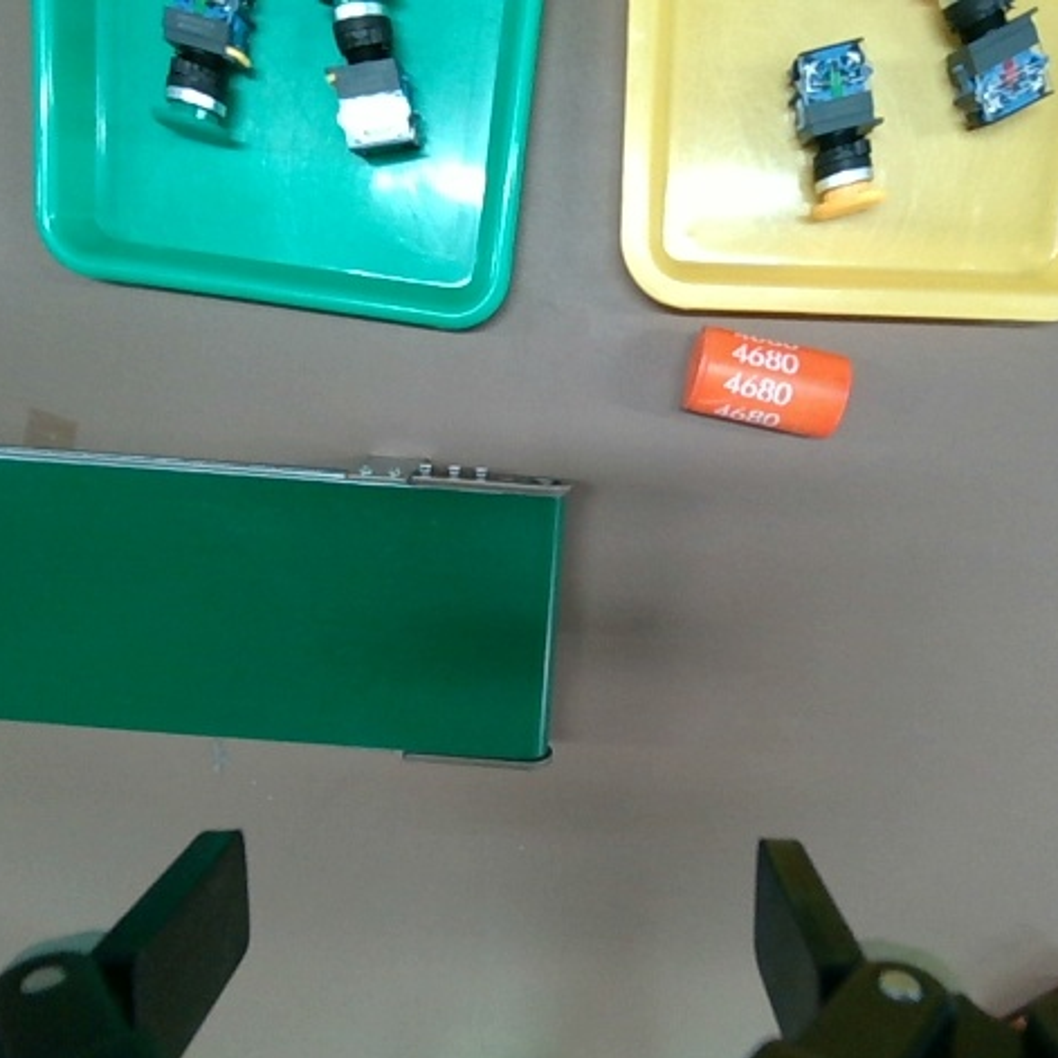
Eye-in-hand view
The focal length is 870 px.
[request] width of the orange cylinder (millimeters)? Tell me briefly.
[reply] Around 45 mm, I'd say.
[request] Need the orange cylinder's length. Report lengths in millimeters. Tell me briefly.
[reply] 86 mm end to end.
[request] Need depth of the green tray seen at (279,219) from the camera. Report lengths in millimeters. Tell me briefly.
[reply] 477 mm, roughly.
